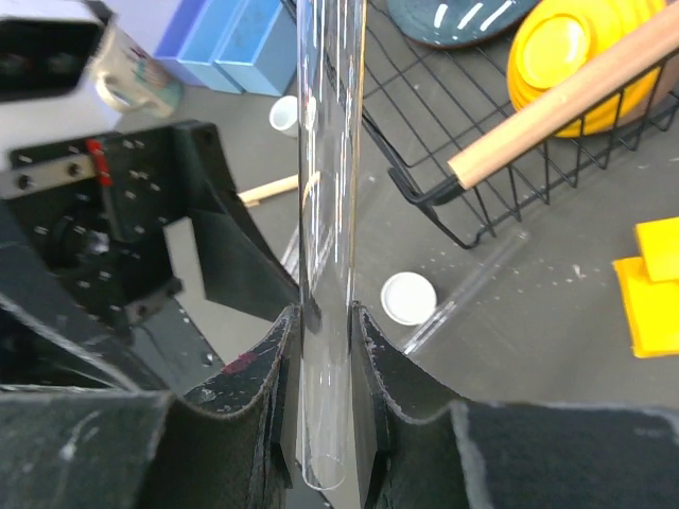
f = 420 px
> Kindly provide the distance between the surface at x=203, y=178 and the surface at x=141, y=298. [m] Return JSON.
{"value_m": 0.070}
> Looking at this photo, what's the depth of the surface at x=284, y=75, in m? Return JSON.
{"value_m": 0.573}
> Compare the depth of the surface at x=7, y=174 and the surface at x=141, y=298. Which is farther? Return JSON.
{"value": "surface at x=141, y=298"}
